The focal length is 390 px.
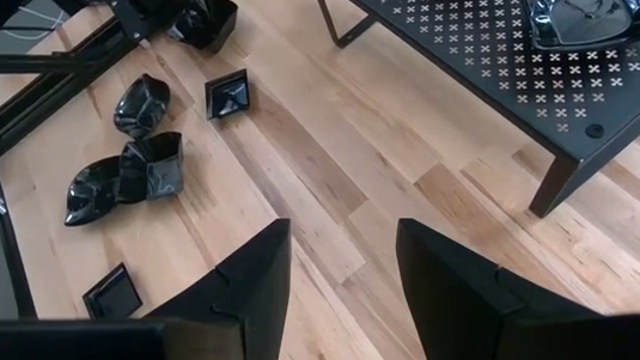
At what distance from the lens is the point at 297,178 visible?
0.448 metres

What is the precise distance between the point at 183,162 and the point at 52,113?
0.948ft

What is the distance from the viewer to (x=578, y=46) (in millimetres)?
243

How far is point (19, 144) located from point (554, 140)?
728 millimetres

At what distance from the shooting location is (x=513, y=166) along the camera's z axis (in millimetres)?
387

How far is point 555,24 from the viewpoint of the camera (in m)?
0.249

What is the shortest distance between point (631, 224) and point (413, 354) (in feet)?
0.730

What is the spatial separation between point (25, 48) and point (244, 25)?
458mm

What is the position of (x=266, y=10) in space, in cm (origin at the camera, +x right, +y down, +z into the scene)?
(-8.0, -25.1, 56.1)

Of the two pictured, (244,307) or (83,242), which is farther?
(83,242)

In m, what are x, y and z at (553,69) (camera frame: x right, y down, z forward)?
(0.163, -0.077, 0.270)

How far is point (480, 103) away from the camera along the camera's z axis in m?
0.420

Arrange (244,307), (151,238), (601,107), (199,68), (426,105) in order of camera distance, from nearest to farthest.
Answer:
(244,307)
(601,107)
(426,105)
(151,238)
(199,68)

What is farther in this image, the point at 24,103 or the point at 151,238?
the point at 24,103

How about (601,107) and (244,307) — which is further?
(601,107)

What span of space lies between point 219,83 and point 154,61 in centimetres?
14.8

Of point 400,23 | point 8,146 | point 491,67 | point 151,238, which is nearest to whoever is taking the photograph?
point 491,67

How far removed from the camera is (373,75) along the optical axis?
0.470m

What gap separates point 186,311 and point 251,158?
42.4 centimetres

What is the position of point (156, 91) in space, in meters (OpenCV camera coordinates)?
(-0.227, -0.123, 0.527)

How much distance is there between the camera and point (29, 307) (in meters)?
0.486

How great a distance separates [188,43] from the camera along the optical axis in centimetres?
55.7

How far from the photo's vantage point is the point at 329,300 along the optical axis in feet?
1.279
